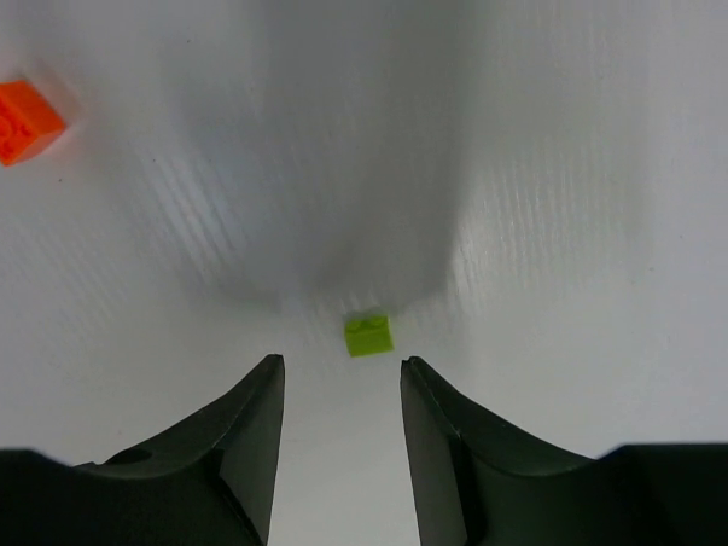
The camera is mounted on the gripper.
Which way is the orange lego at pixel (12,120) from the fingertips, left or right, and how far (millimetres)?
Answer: About 89 mm left, I think.
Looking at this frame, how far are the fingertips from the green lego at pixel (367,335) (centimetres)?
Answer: Approximately 2.0 cm.
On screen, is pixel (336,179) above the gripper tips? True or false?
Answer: True.
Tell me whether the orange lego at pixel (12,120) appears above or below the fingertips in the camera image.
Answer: The orange lego at pixel (12,120) appears above the fingertips in the camera image.
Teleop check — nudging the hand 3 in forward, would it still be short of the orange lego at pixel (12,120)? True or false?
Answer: false
